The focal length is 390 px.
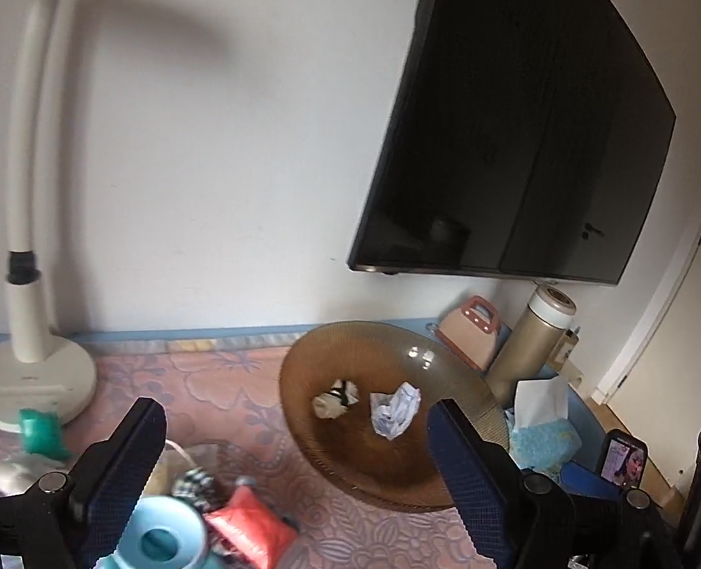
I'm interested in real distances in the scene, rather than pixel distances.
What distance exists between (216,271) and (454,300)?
48.3cm

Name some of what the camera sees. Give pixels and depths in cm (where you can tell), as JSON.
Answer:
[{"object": "rolled beige-and-black sock", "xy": [333, 399], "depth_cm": 41.9}, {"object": "red pouch", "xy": [249, 528], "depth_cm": 22.1}, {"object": "grey plush", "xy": [8, 471], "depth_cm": 18.3}, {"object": "white desk lamp", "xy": [30, 382], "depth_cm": 28.2}, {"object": "crumpled white wad", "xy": [395, 411], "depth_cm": 41.6}, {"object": "amber glass bowl", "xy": [392, 477]}]

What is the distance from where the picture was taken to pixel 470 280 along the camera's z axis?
0.77m

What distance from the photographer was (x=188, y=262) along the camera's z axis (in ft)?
1.50

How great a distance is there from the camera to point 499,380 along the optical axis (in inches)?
20.68

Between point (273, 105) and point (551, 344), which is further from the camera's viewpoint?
point (551, 344)

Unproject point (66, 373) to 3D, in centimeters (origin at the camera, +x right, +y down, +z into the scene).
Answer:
(-29.0, 9.2, 31.7)

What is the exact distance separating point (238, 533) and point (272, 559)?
3.2 cm

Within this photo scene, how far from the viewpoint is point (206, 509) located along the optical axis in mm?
234

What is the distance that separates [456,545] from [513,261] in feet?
1.49

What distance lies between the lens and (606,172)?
65.6 centimetres

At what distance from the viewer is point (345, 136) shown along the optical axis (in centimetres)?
47.2

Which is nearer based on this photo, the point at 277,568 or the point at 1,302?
the point at 277,568

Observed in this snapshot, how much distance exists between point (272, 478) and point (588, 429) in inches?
18.00

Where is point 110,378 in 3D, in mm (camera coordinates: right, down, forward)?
(-252, 100, 350)

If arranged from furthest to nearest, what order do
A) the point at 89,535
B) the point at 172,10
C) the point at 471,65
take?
the point at 471,65, the point at 172,10, the point at 89,535

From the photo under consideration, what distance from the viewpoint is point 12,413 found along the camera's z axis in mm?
244

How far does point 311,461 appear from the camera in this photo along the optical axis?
1.021 feet
